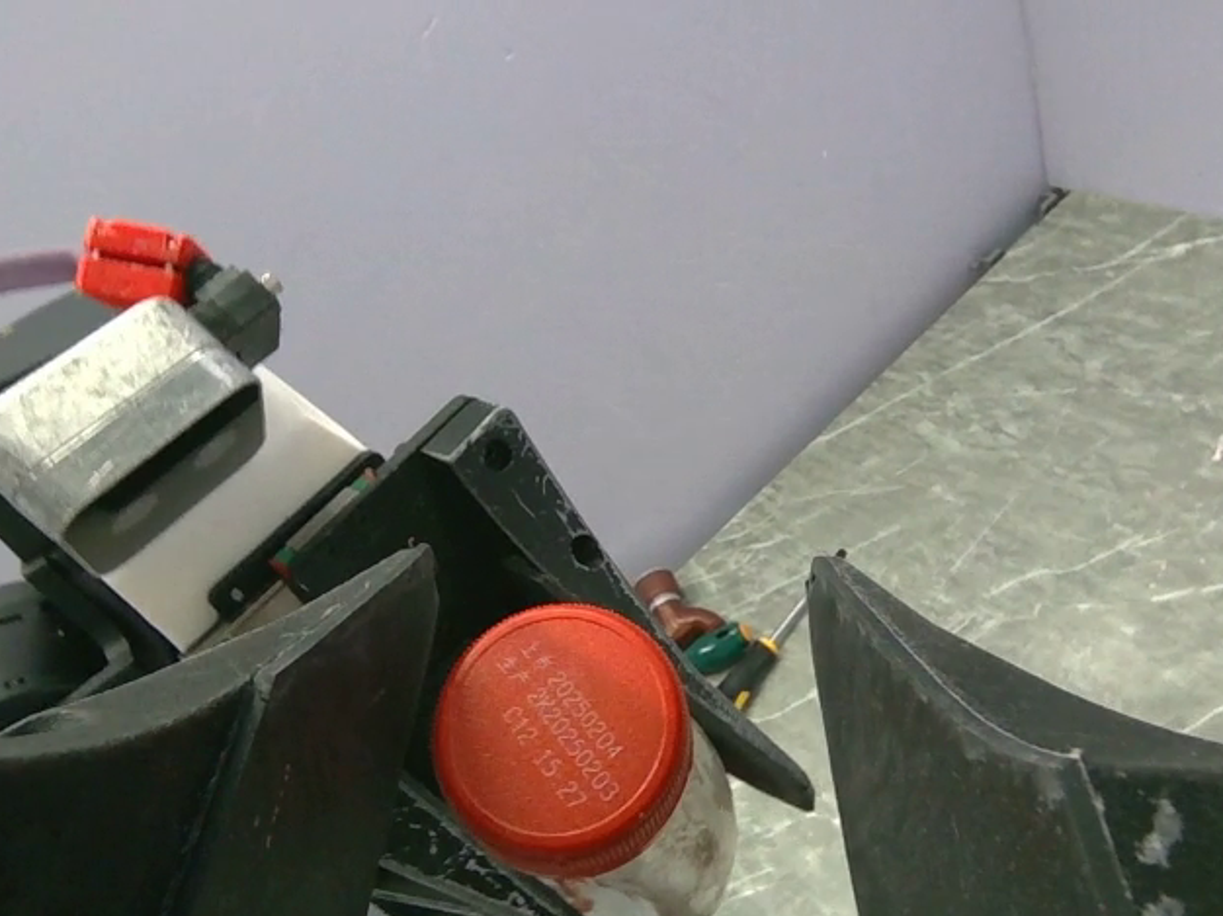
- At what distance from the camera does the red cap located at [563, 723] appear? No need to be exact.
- 12 cm.
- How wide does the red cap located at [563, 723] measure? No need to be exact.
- 4 cm.
